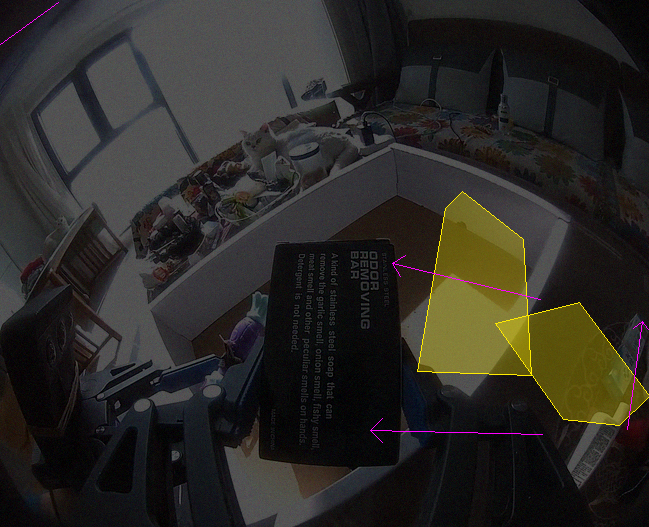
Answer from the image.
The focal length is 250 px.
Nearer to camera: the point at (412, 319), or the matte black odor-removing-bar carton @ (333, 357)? The matte black odor-removing-bar carton @ (333, 357).
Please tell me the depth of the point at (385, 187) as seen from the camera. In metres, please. 0.415 metres.
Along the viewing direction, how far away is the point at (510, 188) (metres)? 0.237 metres.
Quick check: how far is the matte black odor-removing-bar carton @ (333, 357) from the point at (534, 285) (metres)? 0.182 metres.
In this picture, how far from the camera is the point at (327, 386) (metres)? 0.100 metres.
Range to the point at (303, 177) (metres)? 0.647 metres.
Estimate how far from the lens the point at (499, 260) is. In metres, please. 0.292 metres.
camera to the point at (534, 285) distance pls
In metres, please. 0.158 metres.
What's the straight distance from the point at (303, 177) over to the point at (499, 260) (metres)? 0.534 metres.
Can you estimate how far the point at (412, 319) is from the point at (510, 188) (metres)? 0.210 metres.
